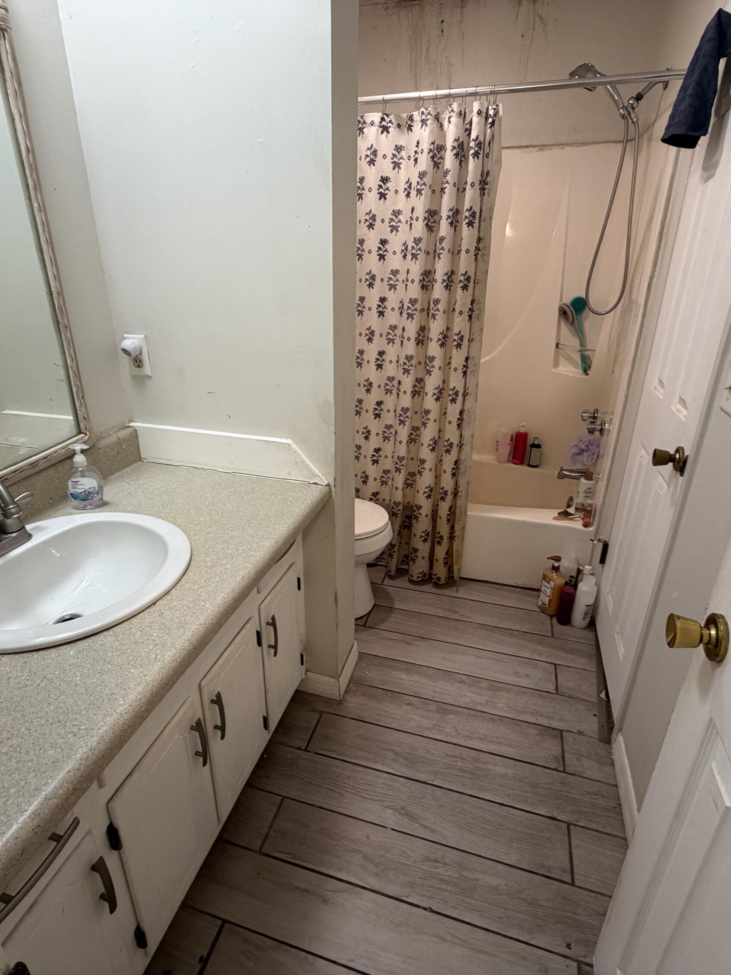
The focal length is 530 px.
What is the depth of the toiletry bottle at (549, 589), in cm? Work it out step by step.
Endpoints: (558, 555), (545, 614)
Real size ~ 25.0 cm
Apparent size = sqrt((558 - 545)**2 + (614 - 555)**2) = 60 px
Depth = focal length * real size / apparent size = 530 * 25.0 / 60 = 220.8 cm
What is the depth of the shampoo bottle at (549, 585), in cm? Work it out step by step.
Endpoints: (559, 555), (545, 614)
Real size ~ 24.9 cm
Apparent size = sqrt((559 - 545)**2 + (614 - 555)**2) = 61 px
Depth = focal length * real size / apparent size = 530 * 24.9 / 61 = 216.3 cm
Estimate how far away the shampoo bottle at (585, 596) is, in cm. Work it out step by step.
Endpoints: (591, 567), (578, 628)
Real size ~ 24.9 cm
Apparent size = sqrt((591 - 578)**2 + (628 - 567)**2) = 62 px
Depth = focal length * real size / apparent size = 530 * 24.9 / 62 = 212.9 cm
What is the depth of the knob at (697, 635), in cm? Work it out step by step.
Endpoints: (665, 638), (729, 638)
Real size ~ 8.3 cm
Apparent size = 729 - 665 = 64 px
Depth = focal length * real size / apparent size = 530 * 8.3 / 64 = 68.7 cm
